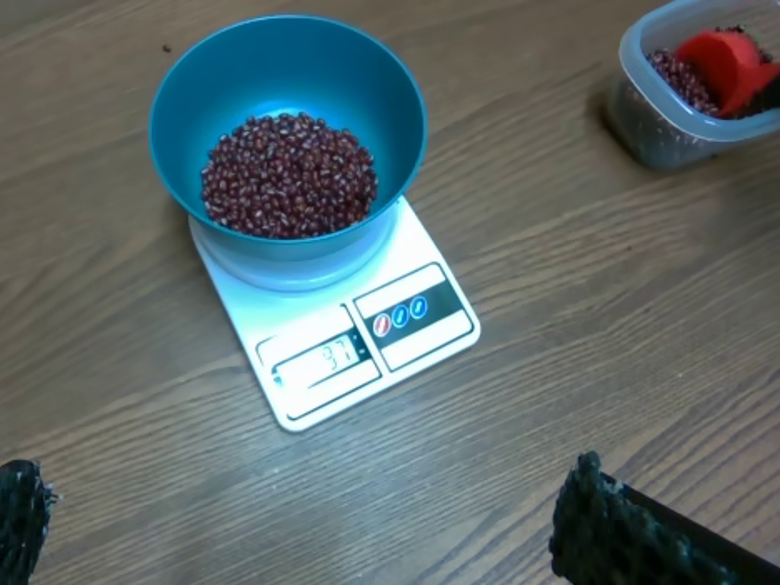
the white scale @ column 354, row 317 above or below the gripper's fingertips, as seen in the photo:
Above.
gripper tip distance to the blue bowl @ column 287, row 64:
0.346 m.
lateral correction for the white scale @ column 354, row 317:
Right.
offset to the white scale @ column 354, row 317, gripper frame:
0.030 m to the right / 0.099 m down / 0.253 m forward.
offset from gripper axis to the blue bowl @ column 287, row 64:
0.016 m to the left / 0.055 m up.
